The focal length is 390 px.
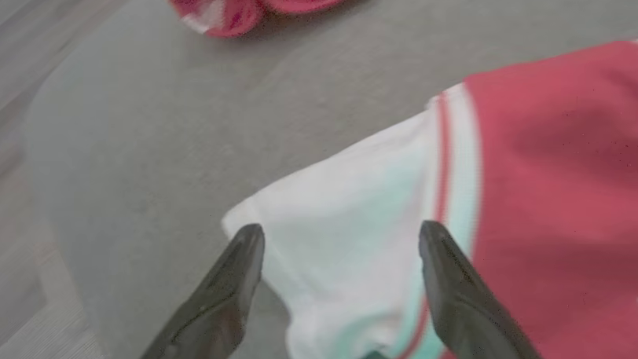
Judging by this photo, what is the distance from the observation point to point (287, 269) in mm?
165

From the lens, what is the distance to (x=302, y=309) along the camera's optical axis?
15.7 cm

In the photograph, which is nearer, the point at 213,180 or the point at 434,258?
the point at 434,258

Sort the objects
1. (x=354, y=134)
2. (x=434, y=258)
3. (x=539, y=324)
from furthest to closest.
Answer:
(x=354, y=134) > (x=539, y=324) > (x=434, y=258)

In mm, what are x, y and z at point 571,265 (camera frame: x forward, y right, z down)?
(128, 87, 30)

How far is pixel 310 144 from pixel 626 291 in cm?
15.9

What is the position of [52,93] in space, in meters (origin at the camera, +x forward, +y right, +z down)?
(0.403, -0.270, -0.087)

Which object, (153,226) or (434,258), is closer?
(434,258)

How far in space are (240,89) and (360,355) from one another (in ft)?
0.644

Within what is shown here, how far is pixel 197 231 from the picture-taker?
0.231 metres

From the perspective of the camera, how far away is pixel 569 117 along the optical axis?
135mm

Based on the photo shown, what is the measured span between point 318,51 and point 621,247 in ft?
0.664

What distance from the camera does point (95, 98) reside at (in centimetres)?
35.5

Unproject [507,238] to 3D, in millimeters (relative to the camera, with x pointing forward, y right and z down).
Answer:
(132, 66, 21)

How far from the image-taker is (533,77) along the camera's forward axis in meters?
0.146

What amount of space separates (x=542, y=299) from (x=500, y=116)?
0.222 ft

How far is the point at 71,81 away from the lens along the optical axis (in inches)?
15.60

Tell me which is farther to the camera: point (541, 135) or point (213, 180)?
point (213, 180)

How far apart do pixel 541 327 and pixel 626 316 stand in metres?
0.028

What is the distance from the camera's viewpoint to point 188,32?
1.124 feet

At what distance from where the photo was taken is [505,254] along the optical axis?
5.19 inches

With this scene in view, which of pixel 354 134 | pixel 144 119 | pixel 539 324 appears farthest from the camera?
pixel 144 119

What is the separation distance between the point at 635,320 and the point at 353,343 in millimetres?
98
